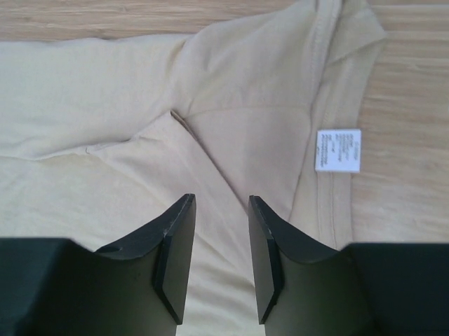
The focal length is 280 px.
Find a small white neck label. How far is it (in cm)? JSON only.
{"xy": [339, 146], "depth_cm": 20.4}
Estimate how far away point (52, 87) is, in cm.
29.6
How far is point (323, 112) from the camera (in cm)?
20.7
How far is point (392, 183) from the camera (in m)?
0.195
